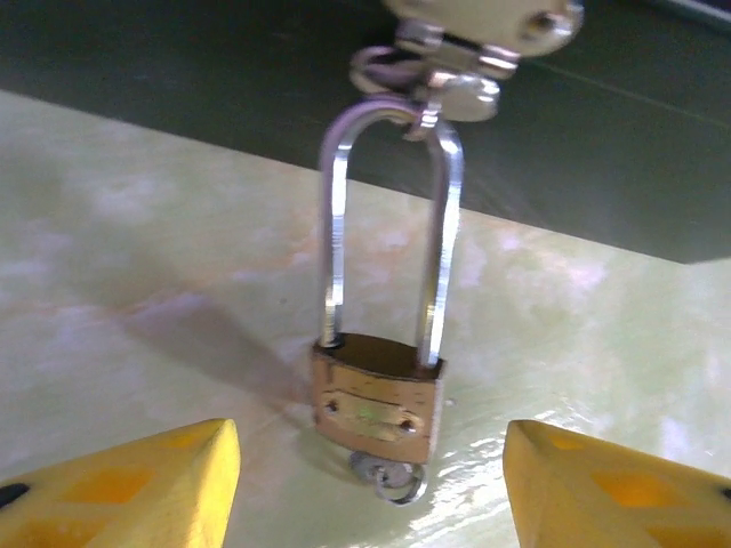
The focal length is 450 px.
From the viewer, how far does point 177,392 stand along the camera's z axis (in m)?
0.112

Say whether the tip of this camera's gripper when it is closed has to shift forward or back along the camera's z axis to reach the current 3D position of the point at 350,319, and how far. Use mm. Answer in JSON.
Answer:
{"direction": "forward", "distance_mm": 28}

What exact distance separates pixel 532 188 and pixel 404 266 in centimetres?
3.9

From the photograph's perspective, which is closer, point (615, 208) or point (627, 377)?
point (615, 208)

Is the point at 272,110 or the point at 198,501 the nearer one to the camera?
the point at 198,501

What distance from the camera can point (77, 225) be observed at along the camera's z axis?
0.112 meters

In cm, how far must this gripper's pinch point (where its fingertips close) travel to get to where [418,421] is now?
1.2

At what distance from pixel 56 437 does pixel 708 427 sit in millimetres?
186

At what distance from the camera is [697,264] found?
0.479 ft

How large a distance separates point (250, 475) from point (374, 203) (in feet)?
0.260

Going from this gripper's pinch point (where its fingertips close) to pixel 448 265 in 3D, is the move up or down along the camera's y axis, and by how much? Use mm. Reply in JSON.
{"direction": "up", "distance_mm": 31}

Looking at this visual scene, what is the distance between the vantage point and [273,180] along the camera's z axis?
12.3 centimetres

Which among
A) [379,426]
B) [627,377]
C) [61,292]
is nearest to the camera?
[379,426]

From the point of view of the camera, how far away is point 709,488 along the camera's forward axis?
6.3 cm

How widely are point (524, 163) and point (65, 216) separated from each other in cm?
11.1

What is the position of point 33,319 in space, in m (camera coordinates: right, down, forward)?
(-0.080, 0.011, 0.108)

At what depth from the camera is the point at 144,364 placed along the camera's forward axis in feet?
0.366

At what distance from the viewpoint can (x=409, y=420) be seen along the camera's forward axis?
87mm

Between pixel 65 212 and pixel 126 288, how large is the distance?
24 mm

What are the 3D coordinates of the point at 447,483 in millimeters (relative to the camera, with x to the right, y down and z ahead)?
(23, 58, 123)

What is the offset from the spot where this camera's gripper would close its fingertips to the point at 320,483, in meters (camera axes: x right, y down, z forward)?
(-0.013, 0.025, 0.021)

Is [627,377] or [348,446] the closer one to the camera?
[348,446]

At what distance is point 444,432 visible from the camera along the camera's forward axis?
12.5 cm

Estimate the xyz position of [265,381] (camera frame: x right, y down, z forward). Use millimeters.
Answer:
(-26, 28, 117)

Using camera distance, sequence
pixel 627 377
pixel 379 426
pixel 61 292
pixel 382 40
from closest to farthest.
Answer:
pixel 382 40
pixel 379 426
pixel 61 292
pixel 627 377

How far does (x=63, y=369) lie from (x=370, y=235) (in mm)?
84

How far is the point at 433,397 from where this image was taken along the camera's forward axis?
0.085 metres
